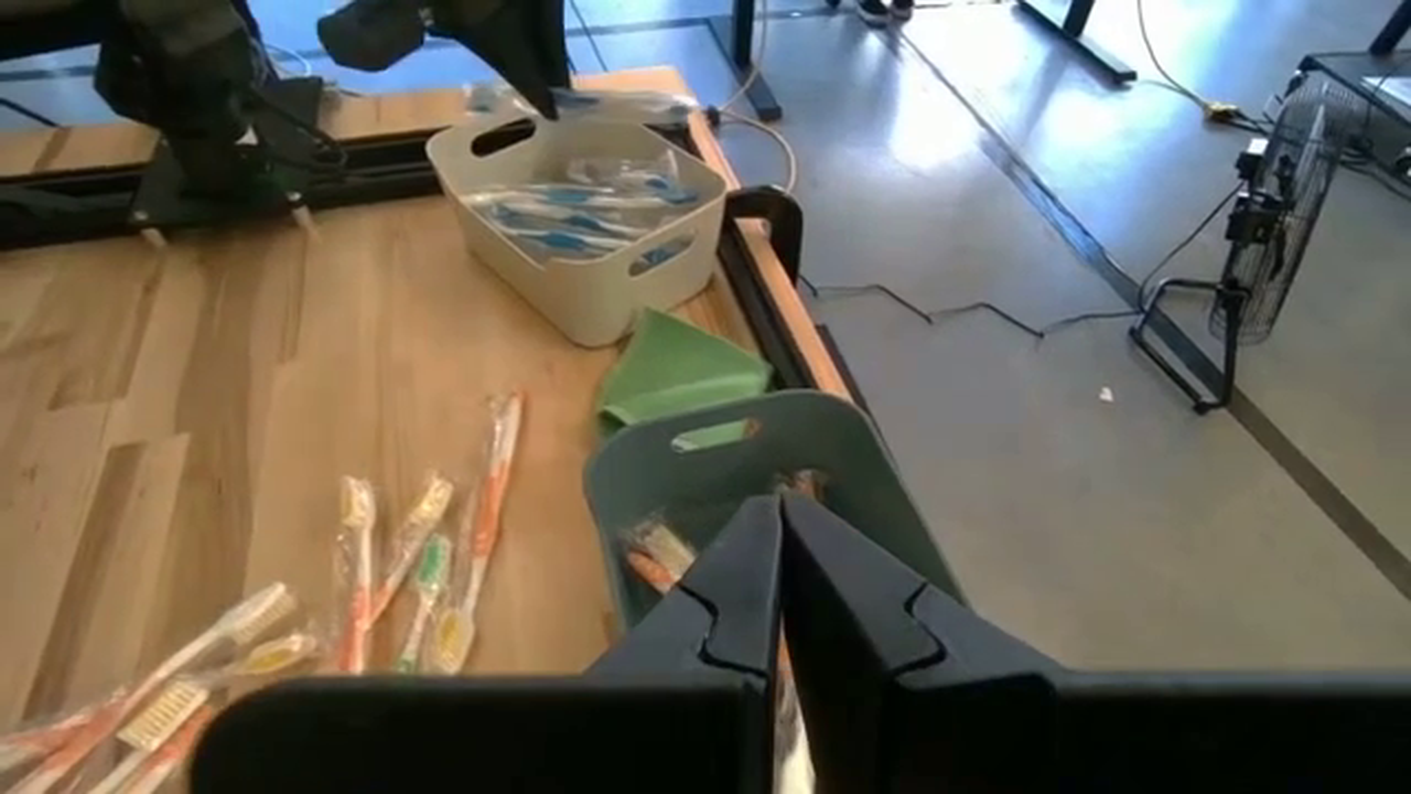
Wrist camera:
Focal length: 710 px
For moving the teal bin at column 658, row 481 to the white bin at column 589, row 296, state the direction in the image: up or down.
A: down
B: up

B

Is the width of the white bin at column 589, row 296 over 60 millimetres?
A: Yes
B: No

A

